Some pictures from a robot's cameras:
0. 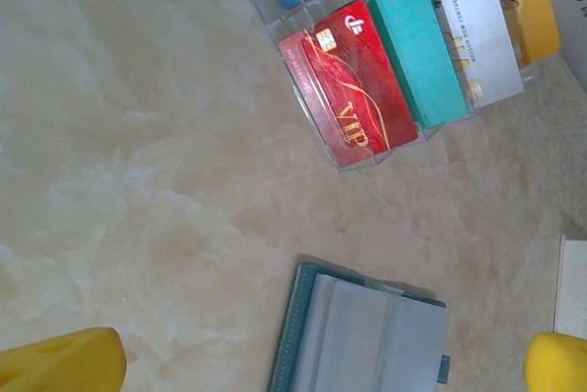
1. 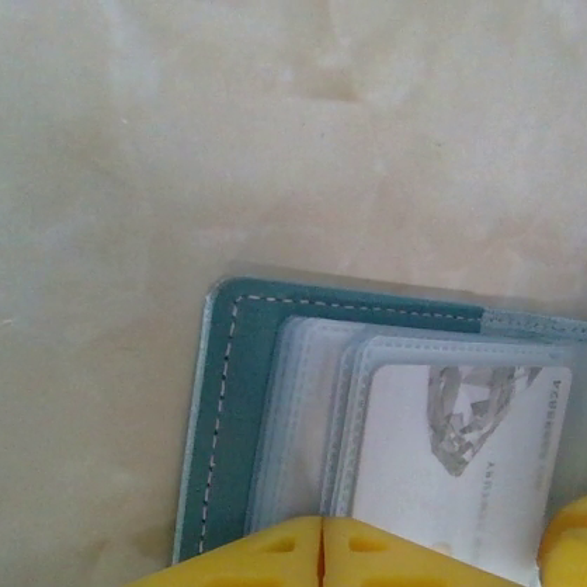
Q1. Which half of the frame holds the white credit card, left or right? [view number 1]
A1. right

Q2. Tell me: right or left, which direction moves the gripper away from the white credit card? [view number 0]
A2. left

